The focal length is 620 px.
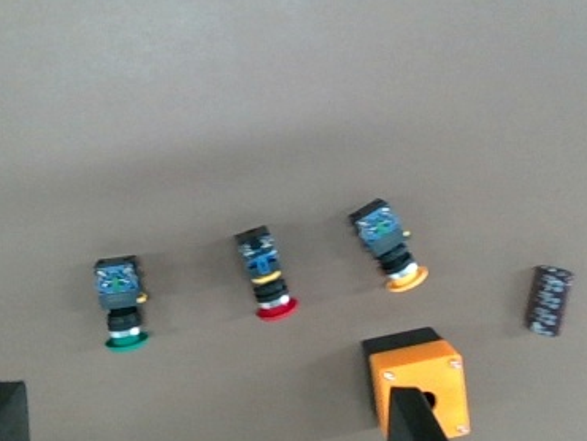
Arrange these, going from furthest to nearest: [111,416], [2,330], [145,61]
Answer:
[111,416] → [2,330] → [145,61]

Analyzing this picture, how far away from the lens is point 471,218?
59.0cm

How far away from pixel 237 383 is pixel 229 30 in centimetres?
32.5

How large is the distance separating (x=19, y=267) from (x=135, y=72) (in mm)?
202

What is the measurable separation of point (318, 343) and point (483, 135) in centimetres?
24.8

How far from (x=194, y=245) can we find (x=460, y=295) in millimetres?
260

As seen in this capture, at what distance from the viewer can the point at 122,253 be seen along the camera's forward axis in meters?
0.546

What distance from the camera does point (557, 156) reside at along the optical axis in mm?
589

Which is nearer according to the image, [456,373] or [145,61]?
[145,61]

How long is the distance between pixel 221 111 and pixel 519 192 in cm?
29.1

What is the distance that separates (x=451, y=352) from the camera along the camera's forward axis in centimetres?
55.5

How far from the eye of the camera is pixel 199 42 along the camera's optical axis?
0.513 meters

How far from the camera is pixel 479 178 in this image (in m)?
0.582

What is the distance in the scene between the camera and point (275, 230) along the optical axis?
56.3 cm

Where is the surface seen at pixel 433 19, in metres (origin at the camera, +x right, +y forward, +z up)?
(0.124, 0.541, 0.178)

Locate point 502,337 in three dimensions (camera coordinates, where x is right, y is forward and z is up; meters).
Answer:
(0.204, 0.624, -0.113)

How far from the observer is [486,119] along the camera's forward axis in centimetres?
57.0

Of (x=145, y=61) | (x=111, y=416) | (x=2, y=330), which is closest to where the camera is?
(x=145, y=61)

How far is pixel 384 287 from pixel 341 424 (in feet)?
0.472

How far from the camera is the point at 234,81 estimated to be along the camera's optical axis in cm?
52.6

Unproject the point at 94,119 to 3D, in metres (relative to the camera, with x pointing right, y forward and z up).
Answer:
(-0.172, 0.514, 0.087)

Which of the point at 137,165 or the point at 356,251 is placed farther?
the point at 356,251

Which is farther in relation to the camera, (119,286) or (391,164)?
(391,164)
